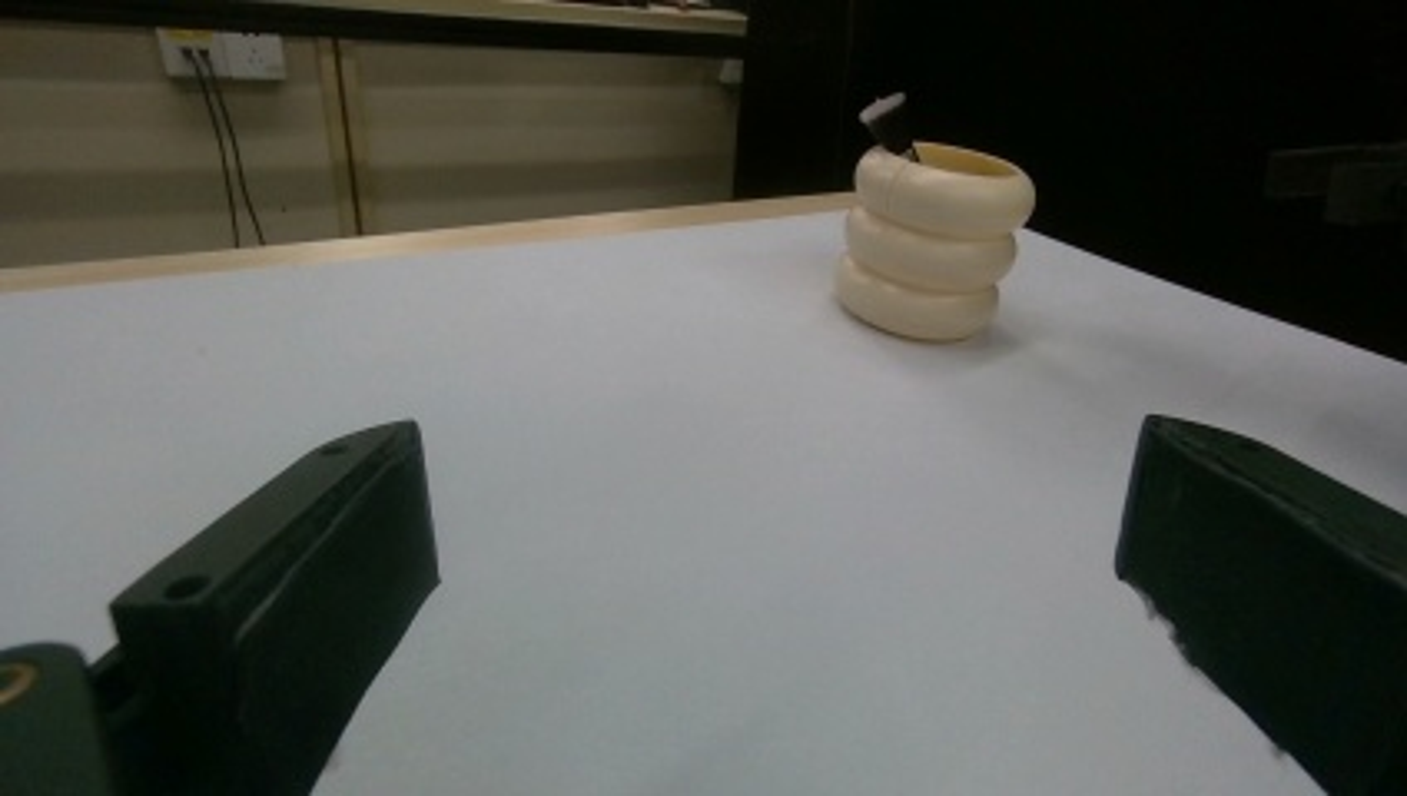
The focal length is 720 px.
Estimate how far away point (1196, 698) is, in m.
0.224
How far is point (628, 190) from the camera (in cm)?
179.3
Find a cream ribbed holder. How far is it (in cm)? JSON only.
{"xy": [934, 220], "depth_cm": 38.9}
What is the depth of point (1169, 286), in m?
0.575
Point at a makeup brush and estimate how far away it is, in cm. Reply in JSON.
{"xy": [881, 117], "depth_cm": 39.7}
